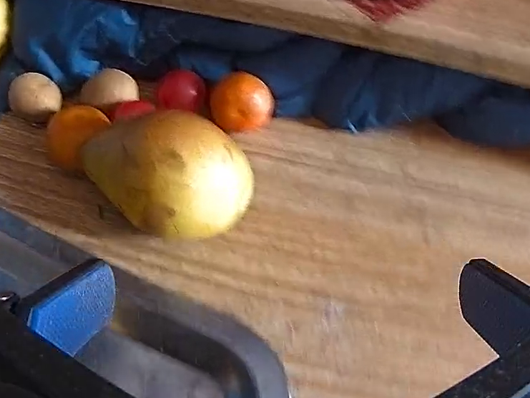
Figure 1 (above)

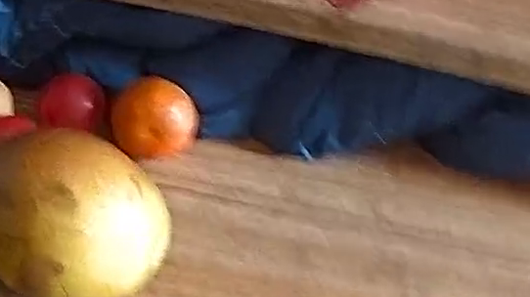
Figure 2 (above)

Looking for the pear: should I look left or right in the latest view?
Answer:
Left
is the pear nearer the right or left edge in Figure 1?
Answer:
Left
